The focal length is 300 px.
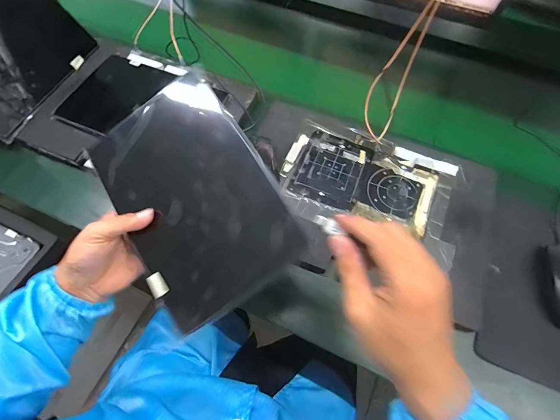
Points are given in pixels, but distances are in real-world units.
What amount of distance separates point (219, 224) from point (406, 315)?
0.629 feet

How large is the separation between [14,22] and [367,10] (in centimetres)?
101.7

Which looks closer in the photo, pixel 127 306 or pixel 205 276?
pixel 205 276

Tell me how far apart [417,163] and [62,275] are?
0.503 metres

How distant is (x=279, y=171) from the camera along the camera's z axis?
0.475 metres

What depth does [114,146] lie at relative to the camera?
1.171 feet

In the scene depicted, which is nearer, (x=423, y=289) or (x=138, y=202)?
(x=423, y=289)

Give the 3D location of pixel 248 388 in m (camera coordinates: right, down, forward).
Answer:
(-0.045, 0.255, 0.422)

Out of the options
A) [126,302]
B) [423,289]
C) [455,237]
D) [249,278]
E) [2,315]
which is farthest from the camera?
[126,302]

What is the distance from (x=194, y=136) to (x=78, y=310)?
23.5 centimetres

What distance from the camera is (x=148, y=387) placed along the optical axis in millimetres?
442

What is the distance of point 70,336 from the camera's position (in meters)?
0.340

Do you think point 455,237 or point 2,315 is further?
point 455,237

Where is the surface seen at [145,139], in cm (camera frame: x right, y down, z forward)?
(-15.9, -8.3, 34.9)

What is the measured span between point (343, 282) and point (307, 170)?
26.3 centimetres

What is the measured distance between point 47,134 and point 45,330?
36.4cm

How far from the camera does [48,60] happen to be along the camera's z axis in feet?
3.384

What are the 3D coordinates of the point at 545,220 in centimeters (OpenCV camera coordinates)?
(41.8, 1.6, 46.6)

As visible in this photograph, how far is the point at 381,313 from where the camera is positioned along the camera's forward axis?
217 mm

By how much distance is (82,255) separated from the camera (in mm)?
310

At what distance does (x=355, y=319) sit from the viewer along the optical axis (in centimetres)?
22.9

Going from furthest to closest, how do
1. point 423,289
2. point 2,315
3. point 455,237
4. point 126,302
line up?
1. point 126,302
2. point 455,237
3. point 2,315
4. point 423,289

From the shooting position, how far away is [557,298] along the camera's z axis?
395 mm
